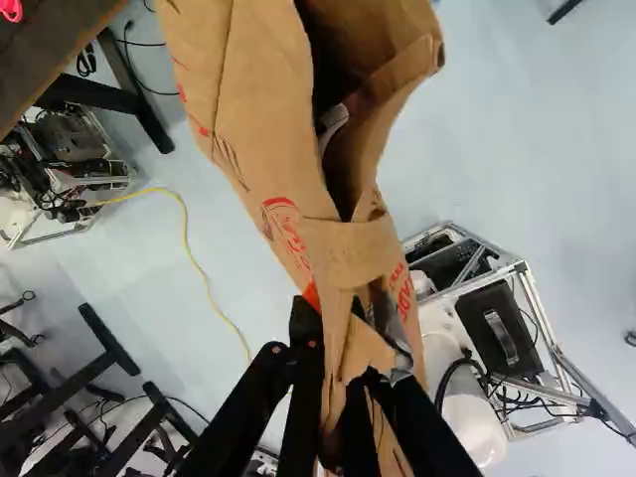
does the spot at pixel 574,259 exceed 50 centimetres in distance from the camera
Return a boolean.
True
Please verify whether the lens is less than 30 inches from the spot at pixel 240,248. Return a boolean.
False
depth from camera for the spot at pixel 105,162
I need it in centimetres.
103.5 centimetres.
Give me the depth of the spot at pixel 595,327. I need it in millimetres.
1104 millimetres.
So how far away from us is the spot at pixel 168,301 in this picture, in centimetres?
141.8 centimetres.
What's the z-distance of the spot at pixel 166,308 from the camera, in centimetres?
143.6 centimetres.
